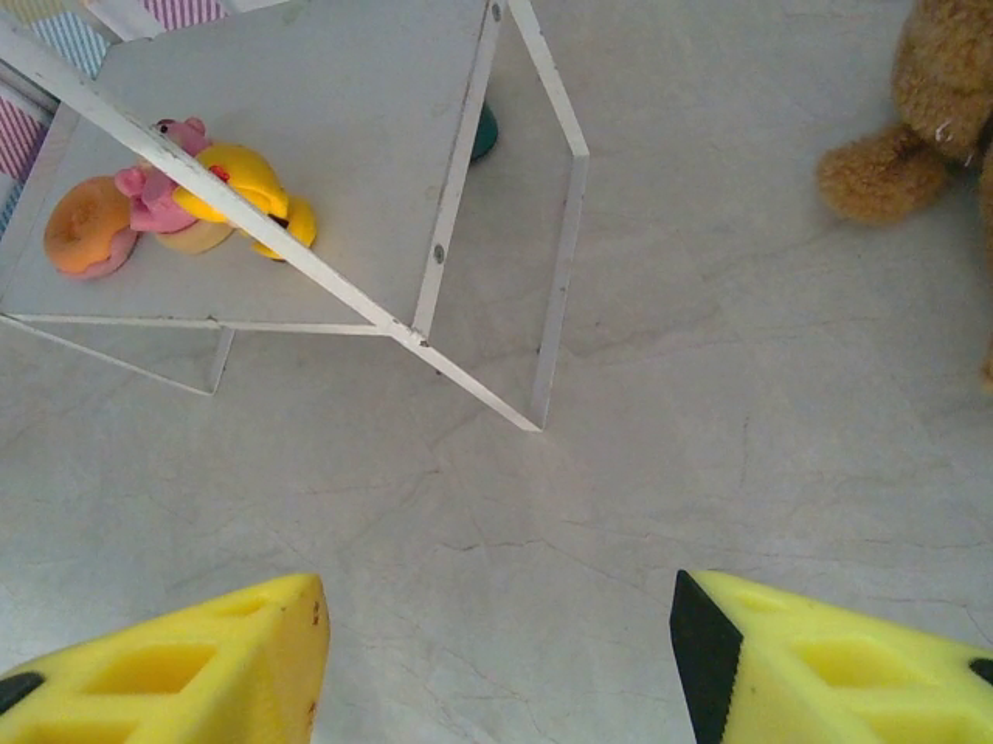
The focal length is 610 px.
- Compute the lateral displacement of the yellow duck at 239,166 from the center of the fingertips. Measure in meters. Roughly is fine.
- left: 0.10 m
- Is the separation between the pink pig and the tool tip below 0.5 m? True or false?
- true
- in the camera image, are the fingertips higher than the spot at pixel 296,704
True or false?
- true
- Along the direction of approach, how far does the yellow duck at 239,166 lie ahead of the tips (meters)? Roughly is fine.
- 0.18 m
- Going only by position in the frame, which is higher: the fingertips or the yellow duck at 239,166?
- the yellow duck at 239,166
